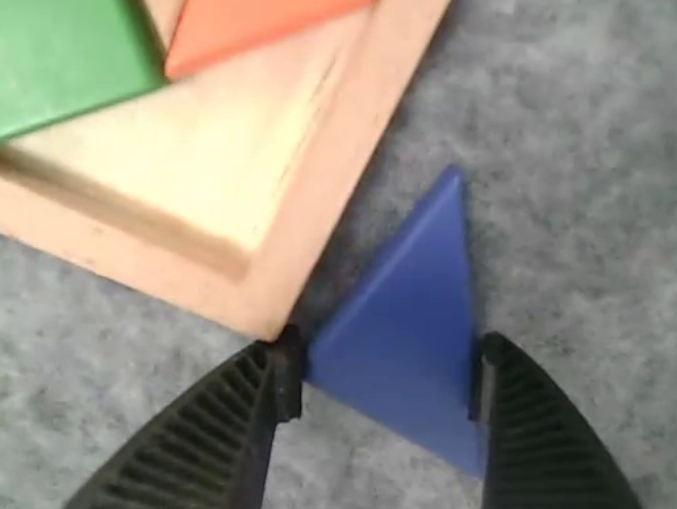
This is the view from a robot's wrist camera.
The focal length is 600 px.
farther one between the surface at (598,392) and the surface at (192,399)	the surface at (598,392)
the surface at (95,220) distance from viewpoint	4.1 in
the surface at (186,287) distance from the surface at (192,399)	0.8 in
the surface at (133,158) observed depth	4.1 in
the surface at (509,112) depth from viewpoint	4.1 in
the surface at (179,361) camera distance	4.9 in
